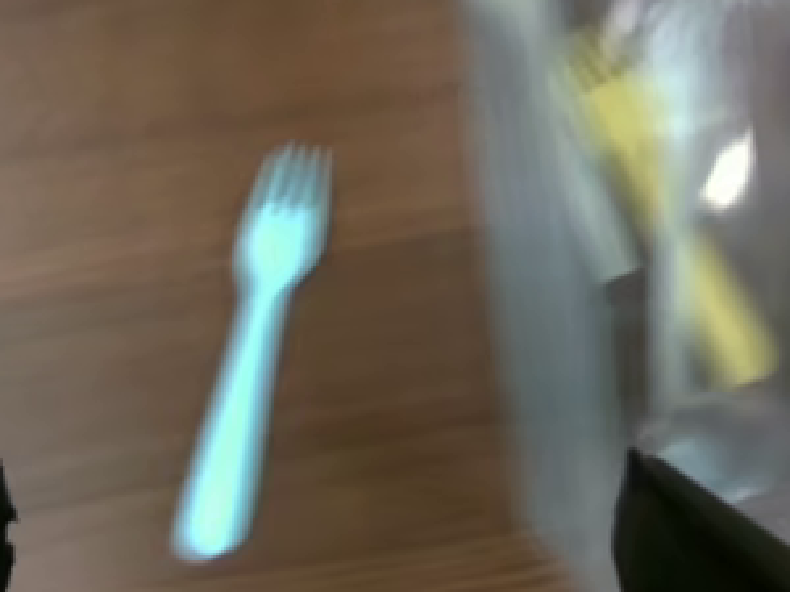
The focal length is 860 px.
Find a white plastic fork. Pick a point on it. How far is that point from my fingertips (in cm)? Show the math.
Where the fingertips would meet: at (308, 495), depth ≈ 9.5 cm
White plastic fork: at (283, 222), depth ≈ 32.3 cm
Forward = object depth − fingertip depth = 32.3 − 9.5 = 22.8 cm
Right of the fingertips ≈ -1.2 cm
Down from the fingertips ≈ -2.3 cm
Straight-line distance = √(forward² + right² + down²) = √(22.8² + (-1.2)² + (-2.3)²) = 22.9 cm
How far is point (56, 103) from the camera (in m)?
0.320
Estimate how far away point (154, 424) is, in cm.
32.7
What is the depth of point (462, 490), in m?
0.341
